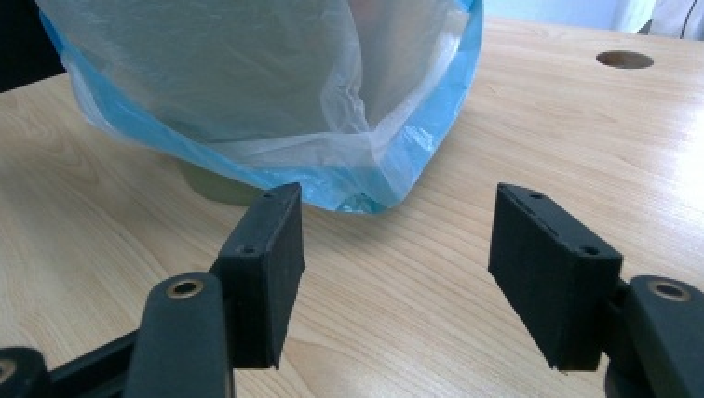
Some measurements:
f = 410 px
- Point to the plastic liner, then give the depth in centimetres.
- x=416, y=145, 24 cm
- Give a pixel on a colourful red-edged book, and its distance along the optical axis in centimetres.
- No colourful red-edged book visible.
